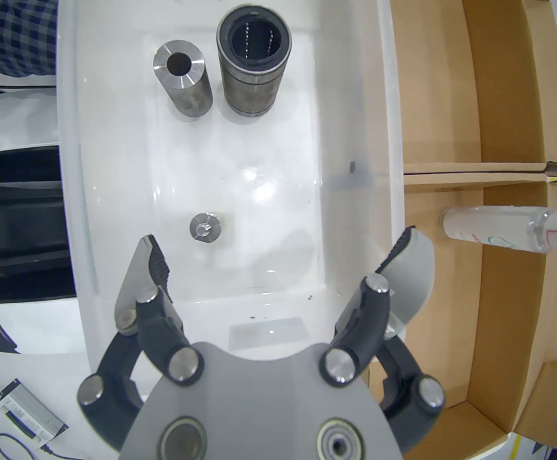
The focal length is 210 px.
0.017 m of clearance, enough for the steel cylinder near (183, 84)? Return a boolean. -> false
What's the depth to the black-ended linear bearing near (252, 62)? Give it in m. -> about 0.137 m
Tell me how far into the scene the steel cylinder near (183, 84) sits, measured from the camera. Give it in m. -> about 0.151 m
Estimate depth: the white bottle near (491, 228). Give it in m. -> about 0.183 m
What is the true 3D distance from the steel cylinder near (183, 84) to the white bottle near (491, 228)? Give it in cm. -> about 29.8 cm
